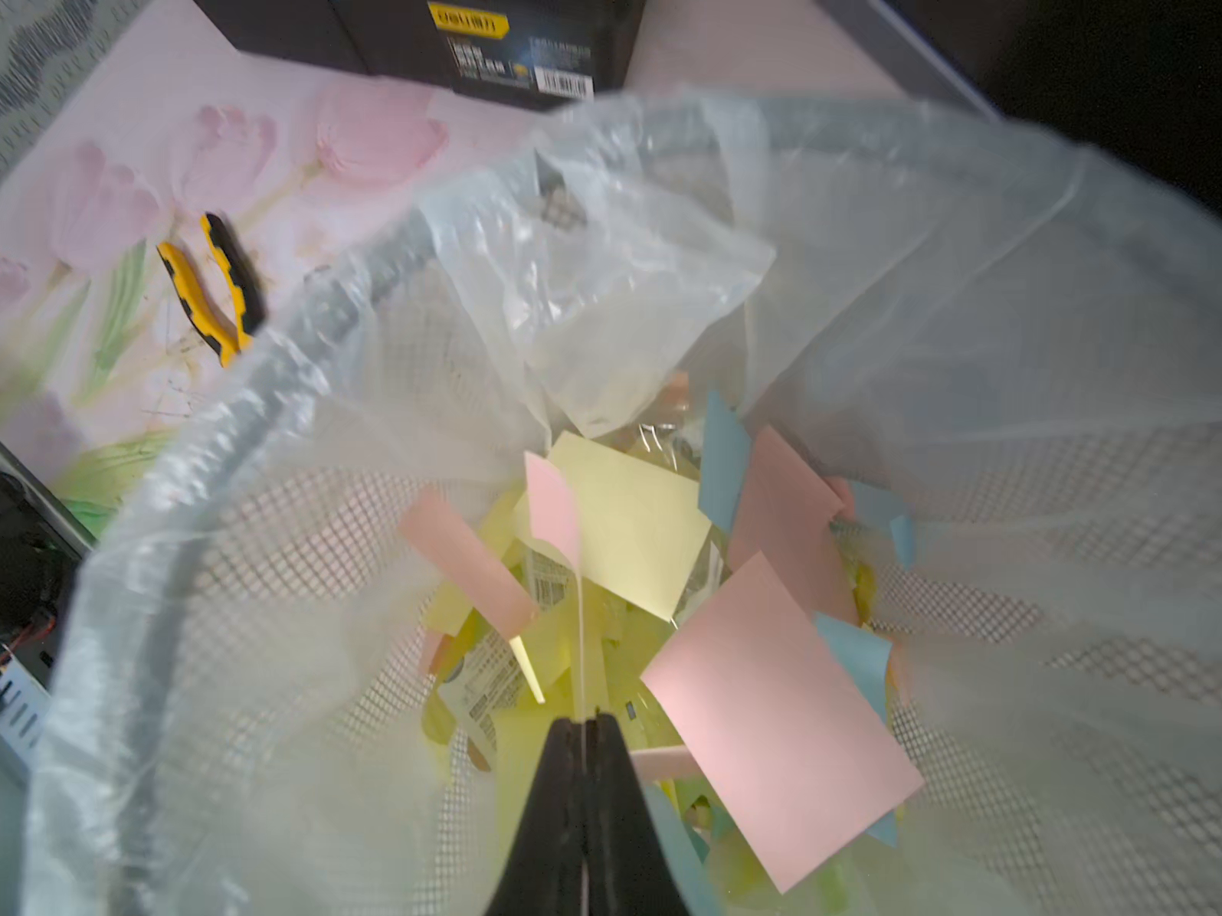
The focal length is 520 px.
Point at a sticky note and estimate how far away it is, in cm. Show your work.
Pixel: (725, 438)
Edges: (719, 526), (731, 410)
Size in pixels = √((731 - 719)² + (526 - 410)²) = 117 px
Physical size ≈ 4.8 cm
Distance from the camera = focal length · physical size / size in pixels = 520 · 4.8 / 117 = 21.3 cm
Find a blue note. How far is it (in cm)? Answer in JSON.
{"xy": [863, 652], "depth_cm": 19.5}
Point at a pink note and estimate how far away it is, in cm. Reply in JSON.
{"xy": [495, 595], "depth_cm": 18.8}
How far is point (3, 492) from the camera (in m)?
0.393
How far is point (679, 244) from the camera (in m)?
0.104
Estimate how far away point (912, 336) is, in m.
0.133
